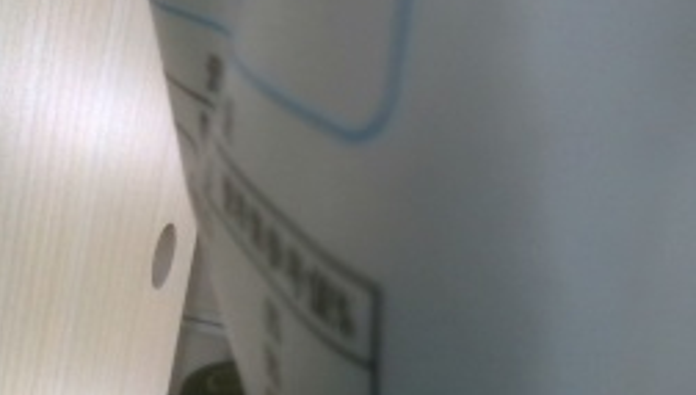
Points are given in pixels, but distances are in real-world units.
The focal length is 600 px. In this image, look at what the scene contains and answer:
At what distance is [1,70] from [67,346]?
16.6cm

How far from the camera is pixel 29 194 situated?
0.249m

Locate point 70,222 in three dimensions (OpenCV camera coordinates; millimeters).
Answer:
(-135, 12, 293)

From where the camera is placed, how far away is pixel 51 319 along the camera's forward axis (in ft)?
0.959

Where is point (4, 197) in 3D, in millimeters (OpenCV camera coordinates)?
(-132, 0, 232)

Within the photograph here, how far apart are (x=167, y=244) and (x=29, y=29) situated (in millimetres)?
258

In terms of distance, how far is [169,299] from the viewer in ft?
1.659

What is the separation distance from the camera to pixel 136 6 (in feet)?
1.027

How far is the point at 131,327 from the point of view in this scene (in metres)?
0.421

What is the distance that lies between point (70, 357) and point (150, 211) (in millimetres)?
113

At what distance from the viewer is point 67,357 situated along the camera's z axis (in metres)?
0.322

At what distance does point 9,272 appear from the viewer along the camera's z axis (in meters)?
0.246

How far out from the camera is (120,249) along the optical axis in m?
0.367

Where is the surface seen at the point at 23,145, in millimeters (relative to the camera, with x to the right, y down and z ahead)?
(-127, -20, 238)

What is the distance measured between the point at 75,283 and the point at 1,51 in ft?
0.460

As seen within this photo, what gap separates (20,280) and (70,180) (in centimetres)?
5.2

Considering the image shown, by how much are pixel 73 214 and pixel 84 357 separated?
10.2cm

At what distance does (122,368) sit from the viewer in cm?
42.4
